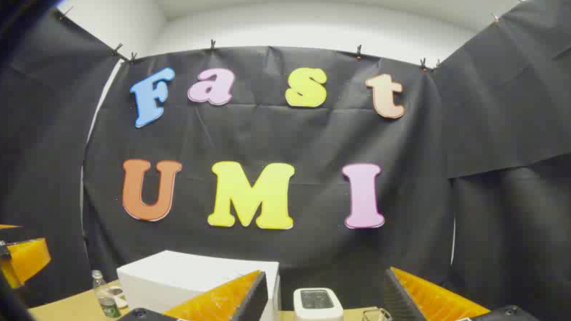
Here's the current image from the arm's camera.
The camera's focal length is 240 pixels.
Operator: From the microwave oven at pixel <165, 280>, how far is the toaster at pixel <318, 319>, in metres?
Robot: 0.395
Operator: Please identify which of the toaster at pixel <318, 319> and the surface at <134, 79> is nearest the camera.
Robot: toaster at pixel <318, 319>
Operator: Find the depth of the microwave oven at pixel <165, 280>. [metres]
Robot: 0.455
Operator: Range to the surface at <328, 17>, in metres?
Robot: 1.402
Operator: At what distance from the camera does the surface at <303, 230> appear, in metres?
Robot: 0.898
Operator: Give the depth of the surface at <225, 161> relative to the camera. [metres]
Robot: 1.006
